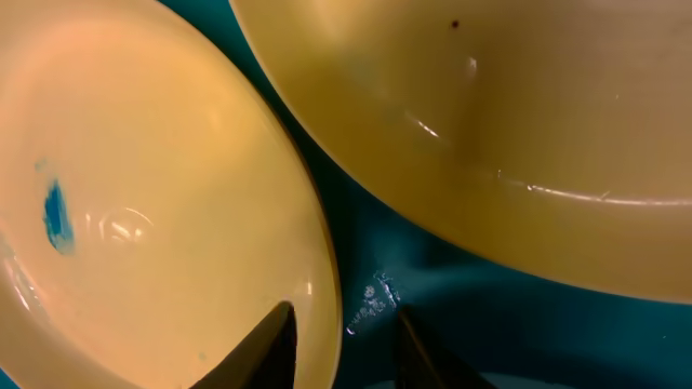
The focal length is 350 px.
From fingertips to the tray near x=433, y=281, what's the distance? A rough figure will do. Write numbers in words.
Answer: thirty-three millimetres
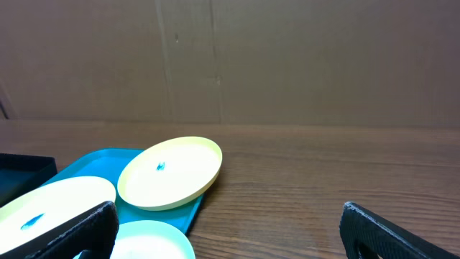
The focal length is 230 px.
From fingertips to the plates near x=169, y=173, what's the distance? A rough figure will do. Write numbers in words.
Answer: three hundred fifty-six millimetres
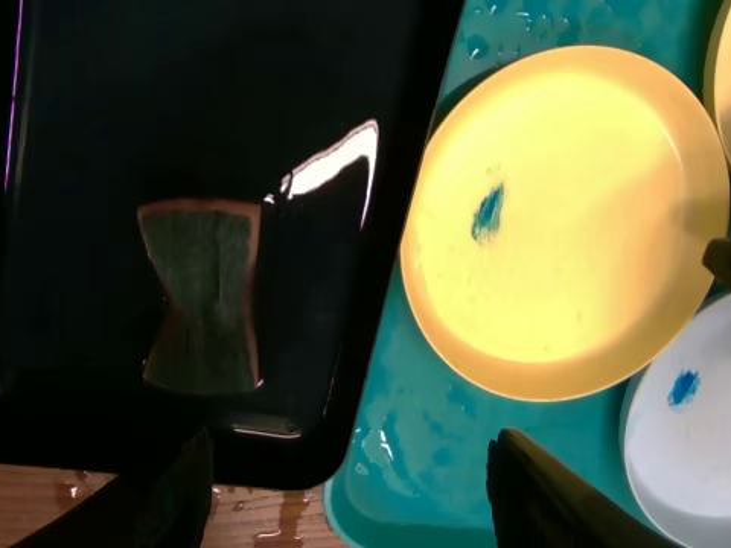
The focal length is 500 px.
From fingertips to the narrow black tray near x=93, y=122, what's the distance? A rough figure will do. Write numbers in words.
Answer: two hundred five millimetres
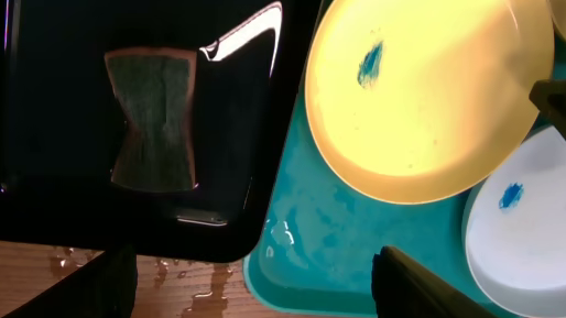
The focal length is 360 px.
From fingertips to the sponge, what's the distance? A rough figure will do. Write numbers in words.
Answer: one hundred forty-seven millimetres
